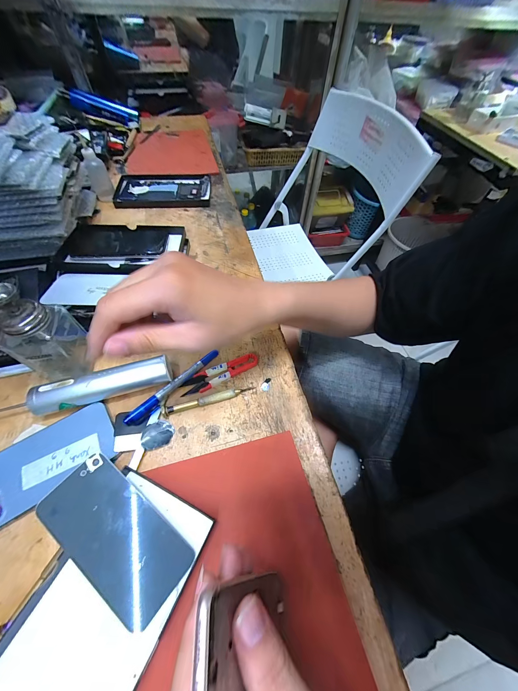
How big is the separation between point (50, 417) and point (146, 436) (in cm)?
11.7

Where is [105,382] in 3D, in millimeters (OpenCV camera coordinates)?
(-172, 42, 287)

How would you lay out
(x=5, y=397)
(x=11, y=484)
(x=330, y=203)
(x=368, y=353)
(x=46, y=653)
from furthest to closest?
(x=330, y=203)
(x=368, y=353)
(x=5, y=397)
(x=11, y=484)
(x=46, y=653)

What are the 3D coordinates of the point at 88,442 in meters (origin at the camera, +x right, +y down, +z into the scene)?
(-0.180, 0.102, 0.270)

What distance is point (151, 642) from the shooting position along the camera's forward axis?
191mm

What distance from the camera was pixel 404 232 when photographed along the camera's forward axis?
1.336m

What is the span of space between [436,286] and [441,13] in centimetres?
106.2

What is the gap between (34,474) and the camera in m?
0.250

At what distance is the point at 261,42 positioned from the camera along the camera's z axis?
4.375 ft

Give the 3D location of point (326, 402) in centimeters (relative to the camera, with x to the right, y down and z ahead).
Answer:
(11.8, 10.1, 45.1)

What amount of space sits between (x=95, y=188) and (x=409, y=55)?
1571mm

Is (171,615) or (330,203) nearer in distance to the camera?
(171,615)

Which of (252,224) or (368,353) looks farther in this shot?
(252,224)

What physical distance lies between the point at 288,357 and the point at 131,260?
0.285m

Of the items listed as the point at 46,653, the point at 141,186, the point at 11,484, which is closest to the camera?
the point at 46,653

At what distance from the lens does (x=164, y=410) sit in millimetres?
288

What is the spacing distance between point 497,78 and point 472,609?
1527 mm

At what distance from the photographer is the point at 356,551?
9.32 inches

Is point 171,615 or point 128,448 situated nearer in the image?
point 171,615

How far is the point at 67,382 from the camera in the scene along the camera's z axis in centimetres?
27.7

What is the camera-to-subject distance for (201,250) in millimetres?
455

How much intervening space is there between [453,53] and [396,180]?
0.954m

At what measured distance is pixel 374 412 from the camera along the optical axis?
437 millimetres
